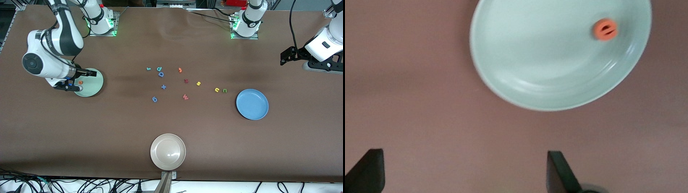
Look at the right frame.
do i go right to grab the green plate located at [542, 47]? Write 1 for yes and 0 for no. 1
Measured only along the gripper's pointing direction, how far away from the fingertips is the green plate located at [542, 47]? 17.8cm
